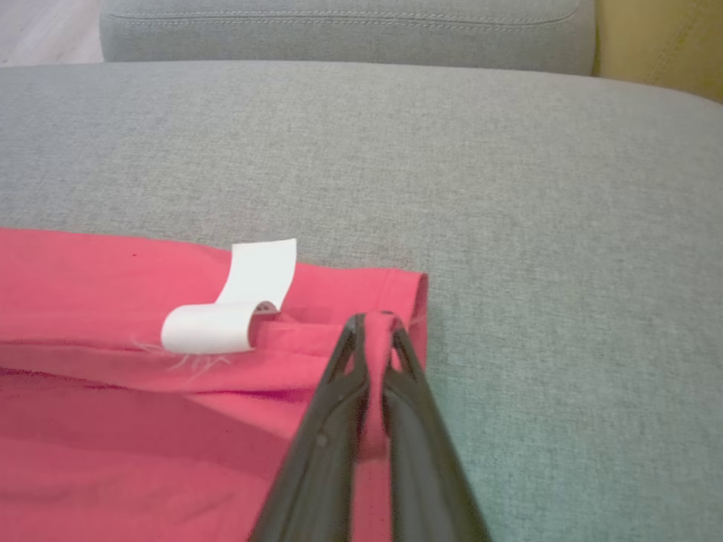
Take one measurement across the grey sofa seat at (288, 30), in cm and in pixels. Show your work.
Real span ≈ 52.0 cm
Edge pixels: (101, 30), (594, 30)
Apparent span = 594 - 101 = 493 px
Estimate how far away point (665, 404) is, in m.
0.160
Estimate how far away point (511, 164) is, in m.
0.220
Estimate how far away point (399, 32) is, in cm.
35.9
